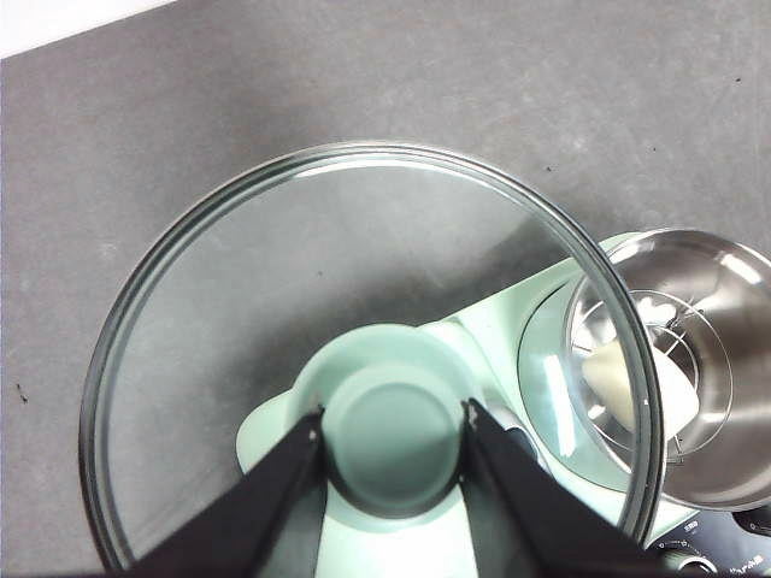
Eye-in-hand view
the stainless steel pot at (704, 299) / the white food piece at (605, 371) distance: 10 centimeters
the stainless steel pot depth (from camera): 37 centimeters
